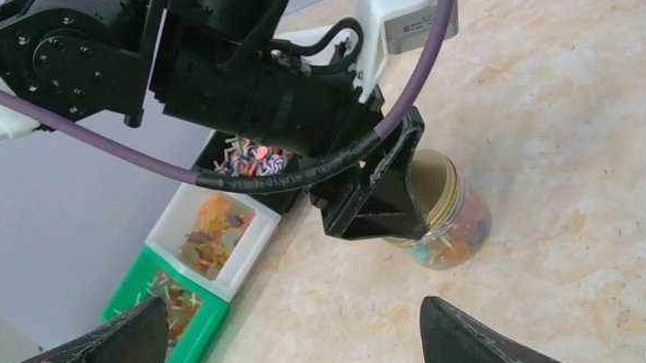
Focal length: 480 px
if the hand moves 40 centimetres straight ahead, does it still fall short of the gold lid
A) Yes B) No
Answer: B
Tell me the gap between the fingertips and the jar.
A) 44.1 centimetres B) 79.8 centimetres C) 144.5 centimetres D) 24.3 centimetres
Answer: D
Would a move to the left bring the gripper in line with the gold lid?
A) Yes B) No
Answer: B
